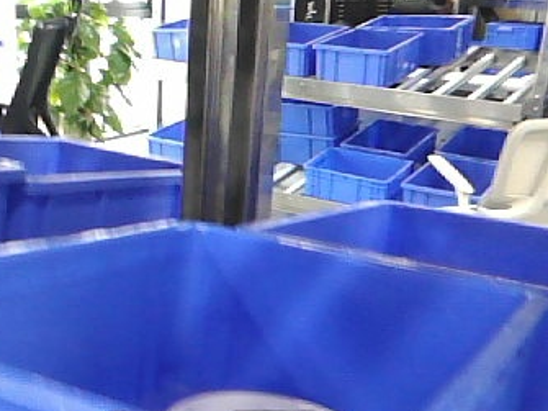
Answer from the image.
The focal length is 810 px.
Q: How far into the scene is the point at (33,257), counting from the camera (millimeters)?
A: Somewhere near 544 mm.
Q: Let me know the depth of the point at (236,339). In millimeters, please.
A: The depth is 727 mm.
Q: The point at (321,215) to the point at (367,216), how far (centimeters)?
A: I'd say 14.1 cm.
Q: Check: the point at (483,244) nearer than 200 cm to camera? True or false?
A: true
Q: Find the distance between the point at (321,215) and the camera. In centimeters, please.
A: The camera is 94.0 cm from the point at (321,215).
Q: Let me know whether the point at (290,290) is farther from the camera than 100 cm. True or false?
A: false
